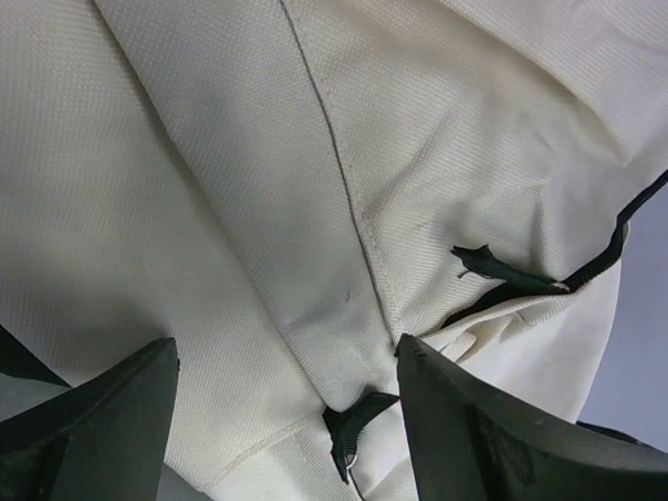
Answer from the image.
Input: From the jaws, how far left or right is the bag seen at x=259, y=168, in centimetres? Reply in plain English.
Output: Around 0.7 cm to the left.
Input: Still short of the bag seen at x=259, y=168 after the jaws advance 3 cm straight ahead?
Output: No.
